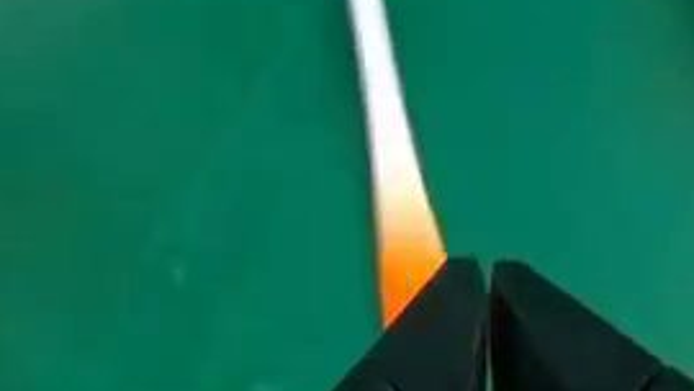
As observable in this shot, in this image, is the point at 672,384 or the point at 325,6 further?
the point at 325,6

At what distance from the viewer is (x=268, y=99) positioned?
174mm

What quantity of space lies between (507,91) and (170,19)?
7.0cm

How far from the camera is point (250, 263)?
195mm

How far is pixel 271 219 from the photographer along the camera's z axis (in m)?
0.189

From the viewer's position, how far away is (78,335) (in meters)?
0.204

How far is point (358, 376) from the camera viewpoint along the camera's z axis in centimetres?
7.2

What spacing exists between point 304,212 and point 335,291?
0.024m

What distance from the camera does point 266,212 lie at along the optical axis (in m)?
0.188

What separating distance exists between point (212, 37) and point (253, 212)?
42 millimetres

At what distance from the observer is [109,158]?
7.08 inches

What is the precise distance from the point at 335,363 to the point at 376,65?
0.267ft

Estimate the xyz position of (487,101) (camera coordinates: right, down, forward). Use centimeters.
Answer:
(3.0, -2.0, 17.5)

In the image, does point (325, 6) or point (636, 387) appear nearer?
point (636, 387)

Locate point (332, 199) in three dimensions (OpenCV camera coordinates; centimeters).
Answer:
(-0.3, 0.1, 18.7)

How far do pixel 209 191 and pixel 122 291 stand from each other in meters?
0.034

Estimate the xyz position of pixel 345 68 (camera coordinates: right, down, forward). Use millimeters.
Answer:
(0, -26, 171)

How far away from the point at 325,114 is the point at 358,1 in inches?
1.03

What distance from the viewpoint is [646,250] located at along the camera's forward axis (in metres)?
0.198

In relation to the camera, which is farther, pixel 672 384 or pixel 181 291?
pixel 181 291

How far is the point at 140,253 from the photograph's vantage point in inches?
7.59
